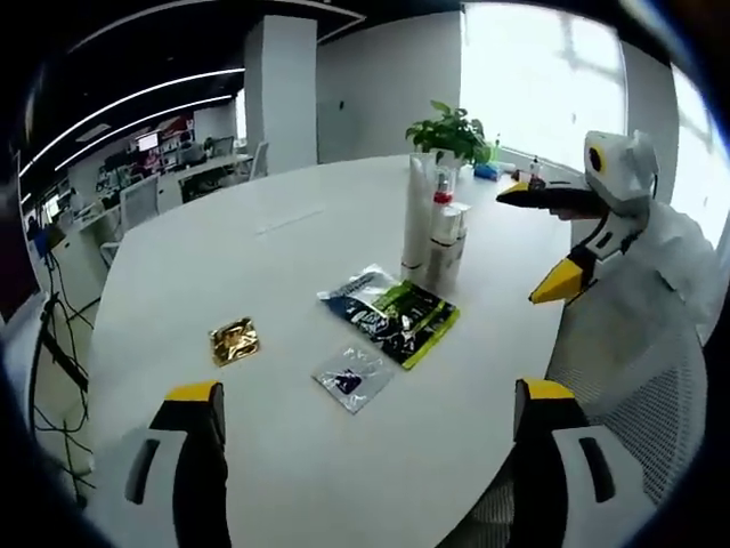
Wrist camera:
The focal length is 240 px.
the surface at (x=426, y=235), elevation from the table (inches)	3.3
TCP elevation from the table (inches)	4.3
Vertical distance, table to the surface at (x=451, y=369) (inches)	0.0
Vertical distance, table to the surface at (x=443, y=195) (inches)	5.1
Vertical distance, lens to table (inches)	8.8
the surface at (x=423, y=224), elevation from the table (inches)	3.9
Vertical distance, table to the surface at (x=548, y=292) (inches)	4.9
